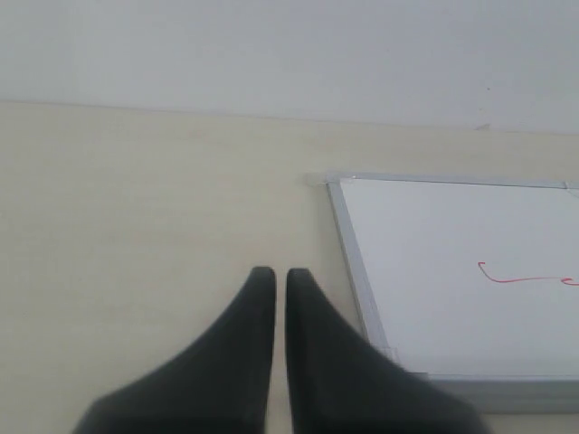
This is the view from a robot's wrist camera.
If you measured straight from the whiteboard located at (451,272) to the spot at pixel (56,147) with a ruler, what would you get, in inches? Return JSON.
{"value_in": 18.4}
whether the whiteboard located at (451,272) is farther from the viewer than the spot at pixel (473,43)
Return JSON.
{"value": false}
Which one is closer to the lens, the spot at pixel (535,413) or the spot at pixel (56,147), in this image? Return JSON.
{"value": "spot at pixel (535,413)"}
